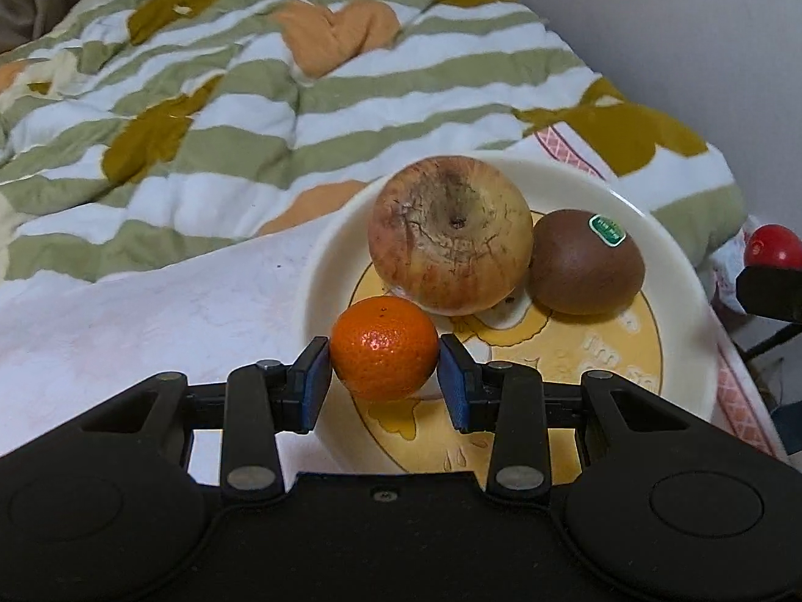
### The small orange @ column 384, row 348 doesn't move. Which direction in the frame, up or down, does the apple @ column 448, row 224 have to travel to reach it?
down

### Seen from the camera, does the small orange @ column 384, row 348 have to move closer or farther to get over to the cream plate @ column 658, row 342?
farther

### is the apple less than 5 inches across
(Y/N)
Y

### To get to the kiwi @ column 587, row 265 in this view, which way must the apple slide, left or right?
right

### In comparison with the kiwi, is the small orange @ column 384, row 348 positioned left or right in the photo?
left

